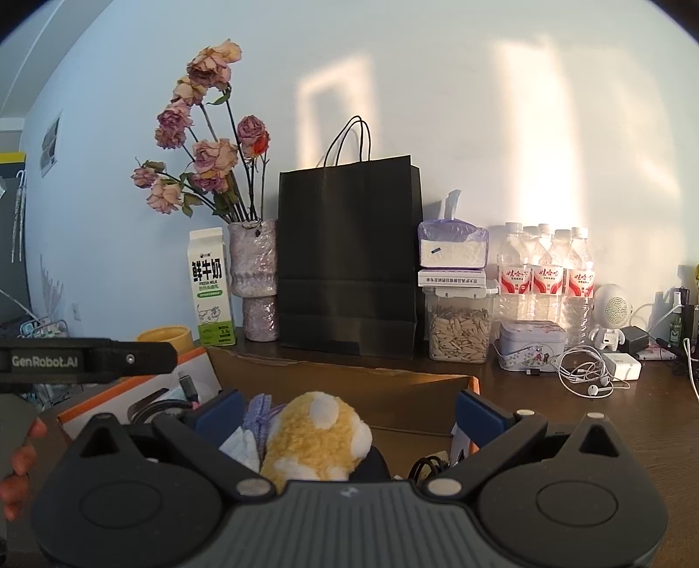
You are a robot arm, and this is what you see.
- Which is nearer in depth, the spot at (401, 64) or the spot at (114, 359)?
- The spot at (114, 359)
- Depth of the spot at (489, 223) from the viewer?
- 543 millimeters
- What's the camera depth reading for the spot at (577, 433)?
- 68 millimeters
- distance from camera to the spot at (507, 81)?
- 453 millimeters
